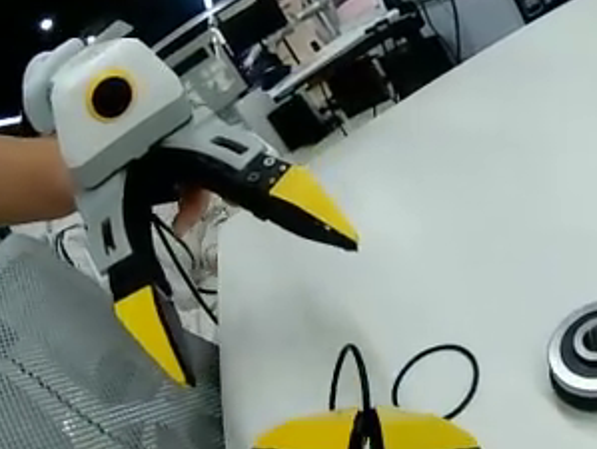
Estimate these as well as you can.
<question>Checking: how far is the surface at (4, 370) from the surface at (384, 304)? A rough figure will do.</question>
<answer>The segment joining the surface at (4, 370) and the surface at (384, 304) has a length of 23 centimetres.</answer>
<question>At what distance from the camera does the surface at (294, 268) appear? A rough figure will do.</question>
<answer>The depth of the surface at (294, 268) is 36 centimetres.</answer>
<question>What distance separates the surface at (384, 304) from the camera? A rough figure will do.</question>
<answer>Seen from the camera, the surface at (384, 304) lies at a depth of 25 centimetres.</answer>
<question>Tell me the distance from the viewpoint to the surface at (280, 204). A rough figure will do.</question>
<answer>From where the picture was taken, the surface at (280, 204) is about 20 centimetres away.</answer>
<question>Which one is farther, camera-wise: the surface at (256, 56) or the surface at (150, 244)?</question>
<answer>Of the two, the surface at (256, 56) and the surface at (150, 244), the farther is the surface at (256, 56).</answer>
<question>Going by depth from the camera, is the surface at (376, 212) the nearer one relative to the surface at (4, 370)?</question>
<answer>No.</answer>
